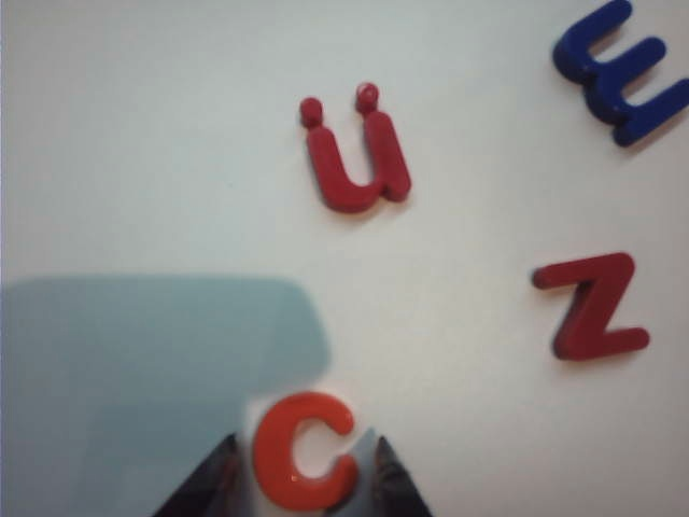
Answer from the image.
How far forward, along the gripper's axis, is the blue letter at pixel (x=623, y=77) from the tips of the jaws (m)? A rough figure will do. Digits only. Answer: 0.06
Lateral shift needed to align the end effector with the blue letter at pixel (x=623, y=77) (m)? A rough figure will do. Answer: 0.08 right
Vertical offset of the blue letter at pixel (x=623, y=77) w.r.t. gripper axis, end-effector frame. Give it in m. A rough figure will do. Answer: 0.06 up
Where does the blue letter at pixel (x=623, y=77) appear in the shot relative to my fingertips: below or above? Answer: above
